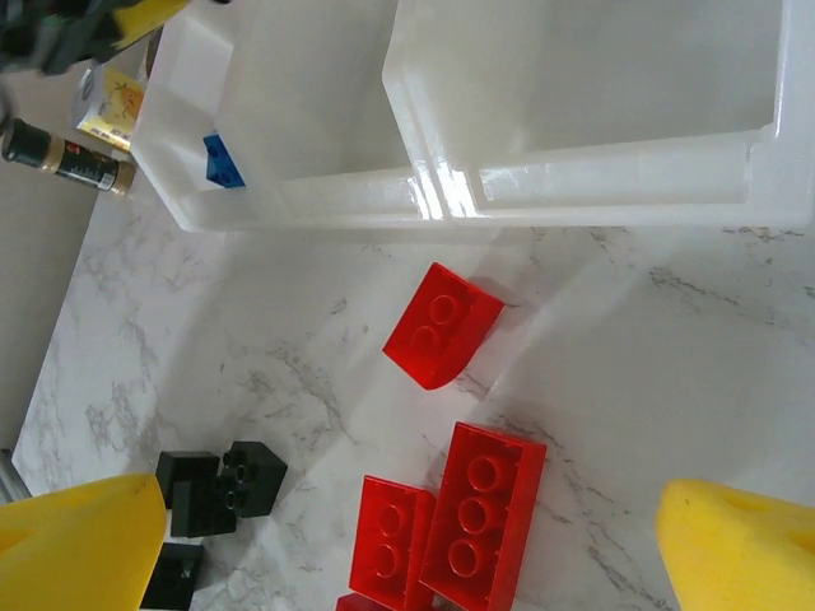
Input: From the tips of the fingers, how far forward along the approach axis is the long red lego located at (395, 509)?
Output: 0.086 m.
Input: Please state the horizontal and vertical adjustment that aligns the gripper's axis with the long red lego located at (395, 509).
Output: Left 0.006 m and down 0.092 m.
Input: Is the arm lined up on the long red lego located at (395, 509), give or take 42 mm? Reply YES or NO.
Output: NO.
